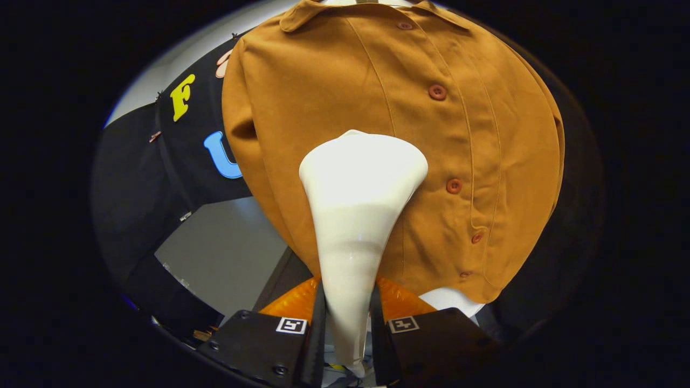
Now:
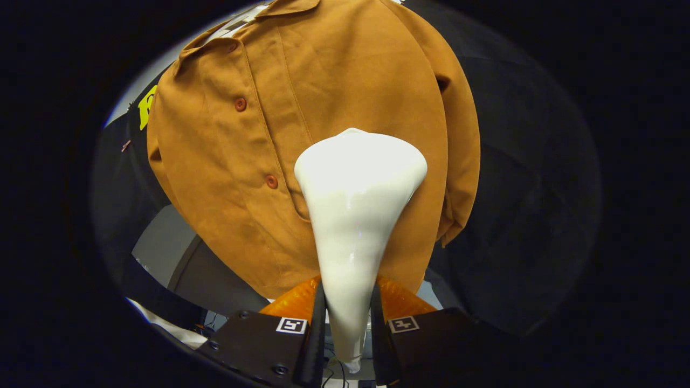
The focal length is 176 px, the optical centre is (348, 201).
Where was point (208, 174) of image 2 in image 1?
hidden
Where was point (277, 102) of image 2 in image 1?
[481, 112]
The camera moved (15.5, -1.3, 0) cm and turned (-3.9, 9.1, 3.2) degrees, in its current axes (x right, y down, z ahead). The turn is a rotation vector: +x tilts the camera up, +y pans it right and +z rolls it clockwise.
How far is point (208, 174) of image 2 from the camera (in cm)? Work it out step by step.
Same point in image 1: hidden, so can't triangulate
Depth ≈ 15.2 cm
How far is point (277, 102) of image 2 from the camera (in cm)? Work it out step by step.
Same point in image 1: (481, 112)
Lens distortion: too large to triangulate
Depth ≈ 11.4 cm
